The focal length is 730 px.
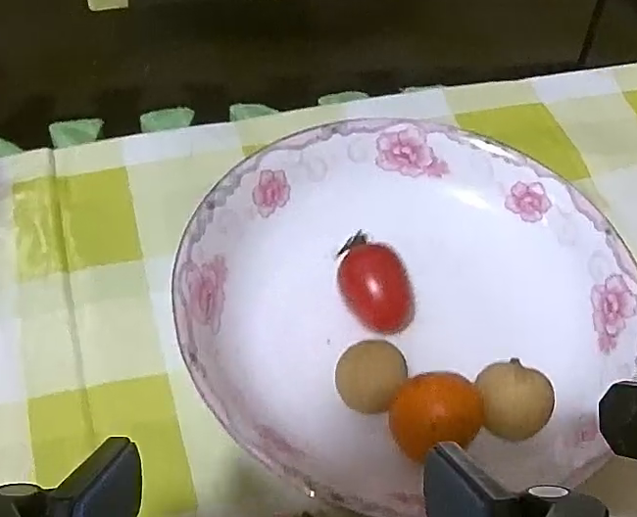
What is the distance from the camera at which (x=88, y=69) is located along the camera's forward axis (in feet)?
1.094

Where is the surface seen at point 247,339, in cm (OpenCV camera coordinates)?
(-2.6, 3.0, 26.9)

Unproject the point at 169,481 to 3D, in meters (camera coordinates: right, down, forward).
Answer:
(-0.052, 0.077, 0.243)

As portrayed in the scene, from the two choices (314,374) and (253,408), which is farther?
(314,374)

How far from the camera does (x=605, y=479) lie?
0.255 metres

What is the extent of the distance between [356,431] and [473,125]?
188 millimetres

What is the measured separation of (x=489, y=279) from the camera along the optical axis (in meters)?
0.303

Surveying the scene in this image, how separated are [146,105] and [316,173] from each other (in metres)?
0.104

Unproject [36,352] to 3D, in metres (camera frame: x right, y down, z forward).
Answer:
(-0.109, 0.036, 0.269)

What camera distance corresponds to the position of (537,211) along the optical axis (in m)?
0.311

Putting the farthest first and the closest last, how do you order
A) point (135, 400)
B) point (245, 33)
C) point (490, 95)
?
point (490, 95)
point (245, 33)
point (135, 400)

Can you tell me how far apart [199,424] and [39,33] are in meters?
0.194

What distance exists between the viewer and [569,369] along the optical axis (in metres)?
0.273

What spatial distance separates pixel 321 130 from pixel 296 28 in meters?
0.068

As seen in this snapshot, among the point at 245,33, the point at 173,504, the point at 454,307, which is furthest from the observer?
the point at 245,33

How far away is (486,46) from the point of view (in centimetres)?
38.2

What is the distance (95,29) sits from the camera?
1.049ft

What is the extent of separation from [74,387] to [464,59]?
0.263 m

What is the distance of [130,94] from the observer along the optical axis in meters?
0.350

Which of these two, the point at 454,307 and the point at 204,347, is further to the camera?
the point at 454,307

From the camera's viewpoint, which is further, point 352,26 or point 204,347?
point 352,26

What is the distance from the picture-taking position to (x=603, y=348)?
0.888 ft

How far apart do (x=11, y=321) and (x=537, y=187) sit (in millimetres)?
229
